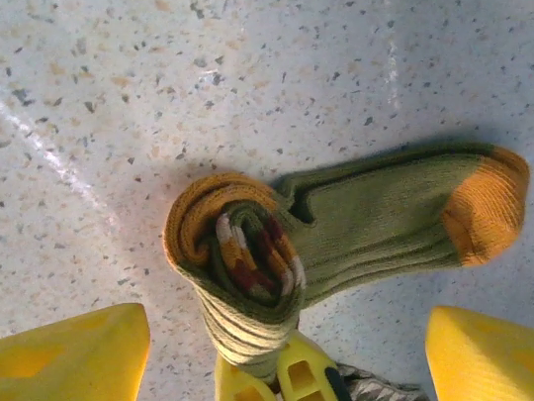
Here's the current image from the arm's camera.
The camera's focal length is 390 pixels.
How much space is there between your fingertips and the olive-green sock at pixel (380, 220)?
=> around 0.107 m
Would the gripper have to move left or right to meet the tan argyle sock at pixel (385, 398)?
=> right
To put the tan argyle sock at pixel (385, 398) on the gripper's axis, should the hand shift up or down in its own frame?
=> down
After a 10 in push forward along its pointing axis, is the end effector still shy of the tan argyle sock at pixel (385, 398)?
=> nope
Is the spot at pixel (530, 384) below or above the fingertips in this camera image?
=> below
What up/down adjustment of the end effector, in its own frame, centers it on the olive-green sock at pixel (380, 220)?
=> 0.028 m down
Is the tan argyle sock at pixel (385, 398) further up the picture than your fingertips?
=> nope
